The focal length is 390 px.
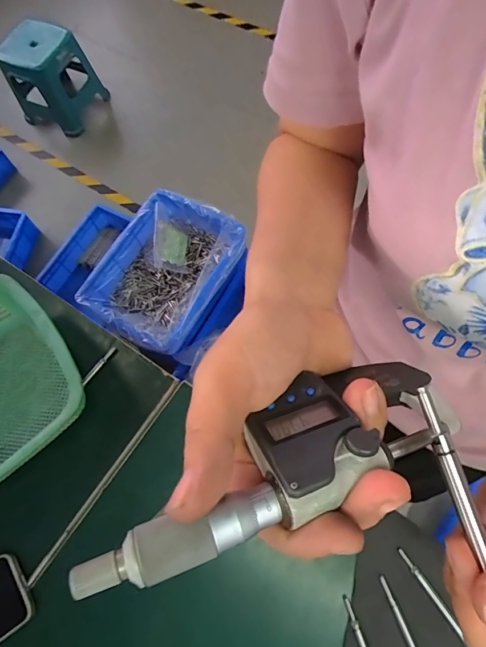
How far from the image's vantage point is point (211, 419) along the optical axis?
0.14 metres

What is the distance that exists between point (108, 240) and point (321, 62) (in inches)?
49.18

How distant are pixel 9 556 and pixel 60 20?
2277 millimetres

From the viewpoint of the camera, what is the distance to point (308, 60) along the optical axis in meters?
0.20

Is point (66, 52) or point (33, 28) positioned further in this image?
point (66, 52)

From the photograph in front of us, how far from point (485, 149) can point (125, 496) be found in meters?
0.46

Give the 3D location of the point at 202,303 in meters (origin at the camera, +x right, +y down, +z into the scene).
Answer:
(-0.099, -0.049, 0.967)

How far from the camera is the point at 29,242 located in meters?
1.29

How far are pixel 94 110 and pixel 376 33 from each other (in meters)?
1.62

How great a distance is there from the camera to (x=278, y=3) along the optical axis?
1.98 m

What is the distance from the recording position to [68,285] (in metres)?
1.25

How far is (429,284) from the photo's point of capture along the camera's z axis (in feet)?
0.68

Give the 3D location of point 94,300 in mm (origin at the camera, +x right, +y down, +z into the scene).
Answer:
(-375, -59, 991)

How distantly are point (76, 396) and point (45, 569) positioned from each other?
0.19m

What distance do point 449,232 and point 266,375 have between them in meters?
0.11

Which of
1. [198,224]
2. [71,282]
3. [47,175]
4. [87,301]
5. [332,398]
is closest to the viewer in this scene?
[332,398]

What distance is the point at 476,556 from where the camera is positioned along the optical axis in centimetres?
15.2

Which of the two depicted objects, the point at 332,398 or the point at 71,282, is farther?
the point at 71,282

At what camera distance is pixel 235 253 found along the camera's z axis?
102.2 centimetres

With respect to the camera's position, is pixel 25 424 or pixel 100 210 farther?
pixel 100 210

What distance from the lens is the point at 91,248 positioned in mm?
1302

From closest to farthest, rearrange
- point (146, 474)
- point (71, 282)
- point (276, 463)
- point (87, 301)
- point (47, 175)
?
point (276, 463), point (146, 474), point (87, 301), point (71, 282), point (47, 175)

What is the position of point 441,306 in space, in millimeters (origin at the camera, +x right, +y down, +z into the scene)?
(110, -9, 217)
